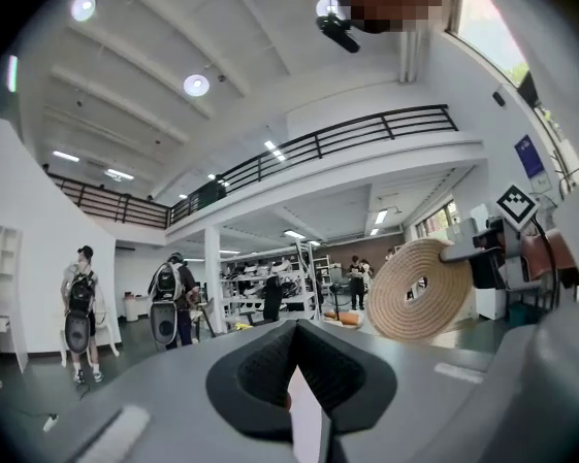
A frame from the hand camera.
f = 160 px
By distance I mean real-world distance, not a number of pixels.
Query: how far is it point (350, 241) to point (298, 246)
Result: 4.34 meters.
Query: How far is point (318, 220) from me, looking through this camera?
Result: 4.67 meters.
Query: For this image, determine the depth of point (279, 205).
Result: 2.76 meters.
Query: Find the difference in distance from the camera, point (350, 241) versus point (422, 184).
Result: 3.26 meters.
Query: Range to point (298, 246)?
Result: 2.38 meters.
Query: Depth reading at point (355, 320)?
Result: 2.82 meters.
Query: Estimate the distance that separates point (422, 184) and point (279, 205).
Result: 3.22 meters.
Query: Where along the depth axis is point (188, 150), counting from the camera?
Result: 4.85 meters.
